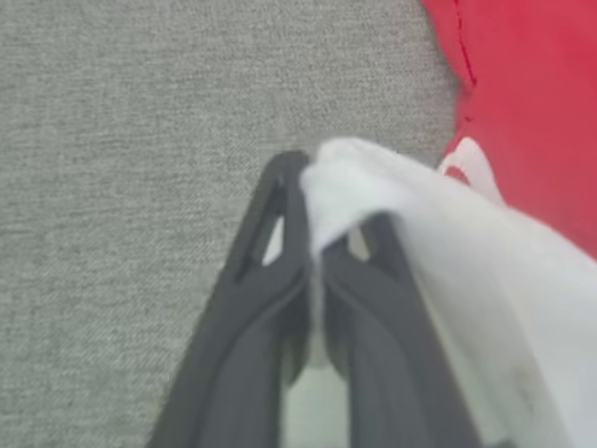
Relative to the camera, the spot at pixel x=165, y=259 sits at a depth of 167 millimeters.
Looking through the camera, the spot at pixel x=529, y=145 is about 177 millimeters away.
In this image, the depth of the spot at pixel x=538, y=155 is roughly 175 millimeters.
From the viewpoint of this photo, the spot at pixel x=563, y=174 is 174 millimeters away.
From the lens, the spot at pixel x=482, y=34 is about 194 millimeters away.
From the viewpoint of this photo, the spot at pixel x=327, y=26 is 199 millimeters away.
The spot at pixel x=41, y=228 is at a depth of 171 millimeters.
